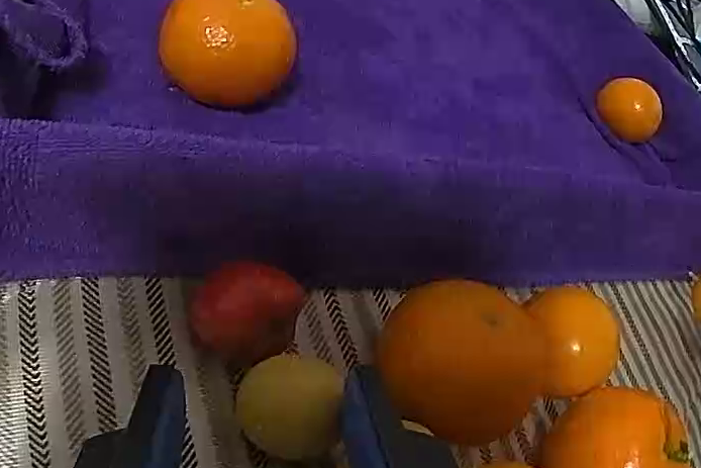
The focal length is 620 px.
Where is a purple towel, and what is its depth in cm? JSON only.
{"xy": [373, 51], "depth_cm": 23.8}
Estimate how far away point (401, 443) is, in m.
0.088
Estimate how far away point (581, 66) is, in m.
0.301
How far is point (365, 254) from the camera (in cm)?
16.1
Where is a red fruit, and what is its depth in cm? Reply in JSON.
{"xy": [246, 310], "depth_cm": 13.4}
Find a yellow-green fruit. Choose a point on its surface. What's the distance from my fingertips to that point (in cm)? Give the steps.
Where the fingertips would meet: pixel (259, 388), depth ≈ 13.1 cm
Yellow-green fruit: pixel (289, 404), depth ≈ 12.4 cm
Ahead = object depth − fingertip depth = 12.4 − 13.1 = -0.7 cm
Right of the fingertips ≈ 0.6 cm
Down from the fingertips ≈ 0.2 cm
Total distance = √(ahead² + right² + down²) = √((-0.7)² + 0.6² + 0.2²) = 0.9 cm
